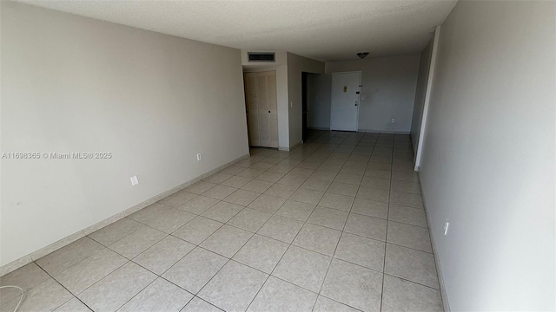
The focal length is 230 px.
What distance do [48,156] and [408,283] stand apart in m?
3.41

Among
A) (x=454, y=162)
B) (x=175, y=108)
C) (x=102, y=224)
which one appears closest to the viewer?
(x=454, y=162)

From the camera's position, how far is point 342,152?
538cm

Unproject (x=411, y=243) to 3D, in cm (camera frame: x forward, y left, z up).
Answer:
(219, -129, -86)

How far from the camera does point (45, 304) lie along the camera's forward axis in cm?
171

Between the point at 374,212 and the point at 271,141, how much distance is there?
353 centimetres

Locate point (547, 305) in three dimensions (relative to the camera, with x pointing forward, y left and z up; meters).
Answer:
(0.67, -0.81, -0.45)

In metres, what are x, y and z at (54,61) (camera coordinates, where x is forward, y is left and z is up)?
(2.15, 2.13, 0.91)

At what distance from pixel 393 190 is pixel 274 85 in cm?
340

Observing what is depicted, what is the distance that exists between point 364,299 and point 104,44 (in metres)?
3.51

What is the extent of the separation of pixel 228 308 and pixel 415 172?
374 cm

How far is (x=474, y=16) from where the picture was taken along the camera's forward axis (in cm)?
167

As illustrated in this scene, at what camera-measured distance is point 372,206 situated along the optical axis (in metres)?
2.89

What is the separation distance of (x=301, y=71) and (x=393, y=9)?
349cm

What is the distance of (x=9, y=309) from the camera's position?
1674 millimetres

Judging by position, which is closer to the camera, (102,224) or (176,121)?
(102,224)

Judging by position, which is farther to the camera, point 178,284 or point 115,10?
point 115,10

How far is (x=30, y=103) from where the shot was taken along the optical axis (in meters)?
2.03

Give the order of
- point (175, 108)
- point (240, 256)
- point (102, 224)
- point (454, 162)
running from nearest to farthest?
1. point (454, 162)
2. point (240, 256)
3. point (102, 224)
4. point (175, 108)

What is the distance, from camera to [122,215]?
2854 millimetres

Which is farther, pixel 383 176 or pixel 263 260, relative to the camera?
pixel 383 176

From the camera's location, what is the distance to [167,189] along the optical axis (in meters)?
3.41

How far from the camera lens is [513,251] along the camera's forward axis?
87cm
